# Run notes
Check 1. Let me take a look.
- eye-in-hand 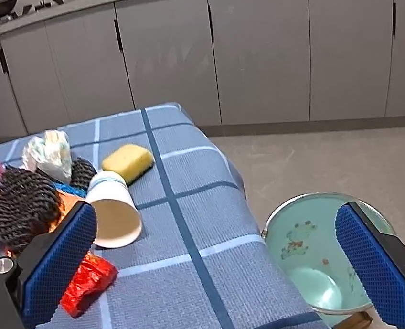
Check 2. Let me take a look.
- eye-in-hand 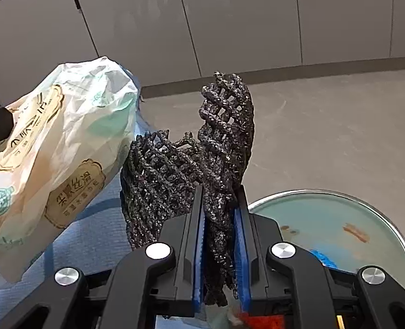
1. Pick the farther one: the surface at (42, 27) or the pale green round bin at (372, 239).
The surface at (42, 27)
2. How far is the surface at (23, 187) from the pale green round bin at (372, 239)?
About 32.7 cm
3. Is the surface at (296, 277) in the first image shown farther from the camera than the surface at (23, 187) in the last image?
Yep
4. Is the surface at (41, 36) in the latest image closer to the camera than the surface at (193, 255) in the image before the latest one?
Nope
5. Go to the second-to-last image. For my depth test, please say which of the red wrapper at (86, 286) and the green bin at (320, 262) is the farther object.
The green bin
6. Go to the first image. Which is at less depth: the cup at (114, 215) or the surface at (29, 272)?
The surface at (29, 272)
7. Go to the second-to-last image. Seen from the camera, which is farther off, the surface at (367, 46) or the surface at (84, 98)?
The surface at (84, 98)
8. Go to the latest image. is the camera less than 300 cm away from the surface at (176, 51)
Yep
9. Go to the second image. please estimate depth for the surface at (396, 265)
About 24.8 cm
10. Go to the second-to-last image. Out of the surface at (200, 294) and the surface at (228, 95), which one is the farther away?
The surface at (228, 95)
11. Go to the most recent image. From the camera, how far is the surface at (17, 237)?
About 11.8 cm
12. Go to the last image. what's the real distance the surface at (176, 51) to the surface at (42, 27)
About 63.5 cm
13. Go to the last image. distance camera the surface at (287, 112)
About 103.4 cm
